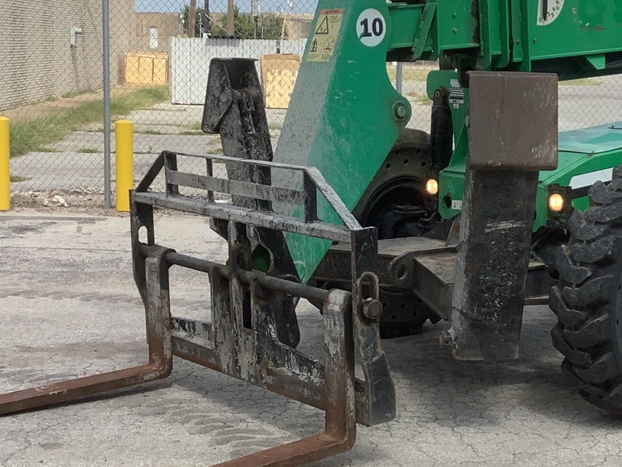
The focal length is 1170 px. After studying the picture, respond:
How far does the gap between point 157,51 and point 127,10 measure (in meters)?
2.80

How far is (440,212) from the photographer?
6383 millimetres

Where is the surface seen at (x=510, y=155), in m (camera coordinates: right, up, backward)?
(0.88, 0.34, -5.11)

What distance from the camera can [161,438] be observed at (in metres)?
5.59

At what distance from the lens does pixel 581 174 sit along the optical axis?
19.6 ft

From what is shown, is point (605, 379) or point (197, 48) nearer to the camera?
point (605, 379)

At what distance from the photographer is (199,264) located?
594 centimetres

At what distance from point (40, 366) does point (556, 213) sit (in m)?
3.08

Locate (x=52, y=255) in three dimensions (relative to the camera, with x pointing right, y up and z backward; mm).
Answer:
(-2179, -187, -10220)

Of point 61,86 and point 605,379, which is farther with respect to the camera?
point 61,86

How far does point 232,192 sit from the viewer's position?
5.46 m

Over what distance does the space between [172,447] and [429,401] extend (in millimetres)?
1433

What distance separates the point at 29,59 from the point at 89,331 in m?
24.7

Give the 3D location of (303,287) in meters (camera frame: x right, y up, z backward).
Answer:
(-0.03, -0.24, -5.23)

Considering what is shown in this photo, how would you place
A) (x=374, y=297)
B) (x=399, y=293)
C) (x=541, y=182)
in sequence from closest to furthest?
1. (x=374, y=297)
2. (x=541, y=182)
3. (x=399, y=293)

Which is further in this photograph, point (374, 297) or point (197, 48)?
point (197, 48)

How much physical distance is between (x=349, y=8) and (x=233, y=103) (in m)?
0.72

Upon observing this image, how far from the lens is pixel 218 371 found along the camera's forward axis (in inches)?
232

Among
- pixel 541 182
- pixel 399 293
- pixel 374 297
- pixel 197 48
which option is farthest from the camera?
pixel 197 48

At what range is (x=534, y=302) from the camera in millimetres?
5828

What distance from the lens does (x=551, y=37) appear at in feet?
20.3

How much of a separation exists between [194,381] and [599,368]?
228 centimetres

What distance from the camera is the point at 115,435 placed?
5649 millimetres
